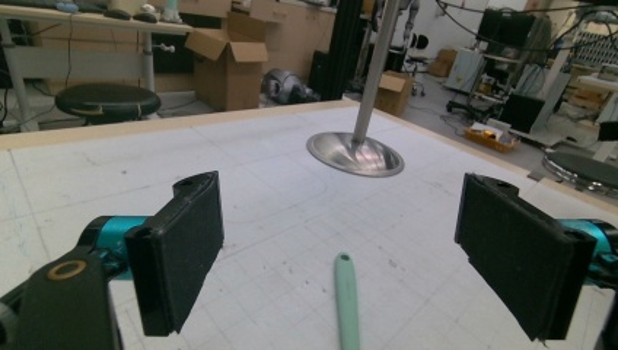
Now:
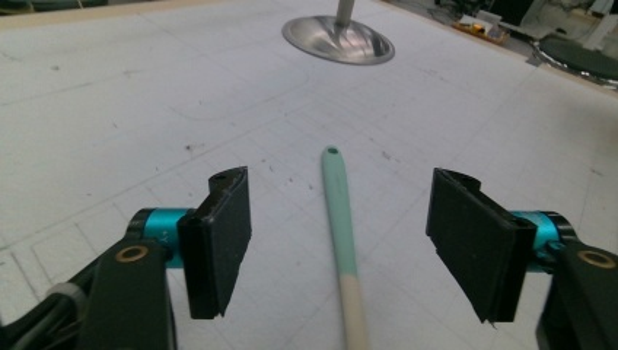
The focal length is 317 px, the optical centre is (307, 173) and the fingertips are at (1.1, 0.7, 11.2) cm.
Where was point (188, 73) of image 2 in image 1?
[227, 180]
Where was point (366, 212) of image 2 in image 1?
[373, 317]
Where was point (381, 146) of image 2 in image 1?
[388, 254]
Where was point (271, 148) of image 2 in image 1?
[292, 251]
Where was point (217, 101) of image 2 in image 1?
[249, 206]
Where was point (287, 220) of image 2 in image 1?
[302, 321]
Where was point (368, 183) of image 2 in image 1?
[375, 289]
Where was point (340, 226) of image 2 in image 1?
[348, 330]
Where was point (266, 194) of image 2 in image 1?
[284, 294]
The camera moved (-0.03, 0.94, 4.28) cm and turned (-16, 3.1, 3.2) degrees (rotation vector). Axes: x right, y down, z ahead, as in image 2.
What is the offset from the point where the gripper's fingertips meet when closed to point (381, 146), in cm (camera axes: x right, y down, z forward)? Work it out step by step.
In image 1: (388, 254)
Lens distortion: small, but the shift is too small to rely on once the turn is undone
Depth by eye ~ 25.2 cm
Right of the camera = (x - centre x) * depth / focal length = (381 - 307) * 25.2 / 317 = 5.9 cm
Down from the camera = (y - centre y) * depth / focal length = (146 - 173) * 25.2 / 317 = -2.1 cm
From the fingertips = (right, down, depth) - fingertips = (5.9, -2.1, 25.2) - (1.1, 0.7, 11.2) = (4.8, -2.8, 14.0) cm
Between the fingers? no
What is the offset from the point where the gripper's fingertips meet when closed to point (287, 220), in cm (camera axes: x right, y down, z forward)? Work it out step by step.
In image 1: (302, 321)
Lens distortion: small
With the camera's turn undone = (302, 321) rotated by (16, -3.1, -3.2) degrees = (291, 224)
Parallax in x = 291 - 287 = 4 px, too small to triangulate
Depth by eye ~ 18.3 cm
Right of the camera = (x - centre x) * depth / focal length = (287 - 307) * 18.3 / 317 = -1.2 cm
Down from the camera = (y - centre y) * depth / focal length = (220 - 173) * 18.3 / 317 = 2.7 cm
From the fingertips = (right, down, depth) - fingertips = (-1.2, 2.7, 18.3) - (1.1, 0.7, 11.2) = (-2.3, 2.0, 7.1) cm
Between the fingers? no
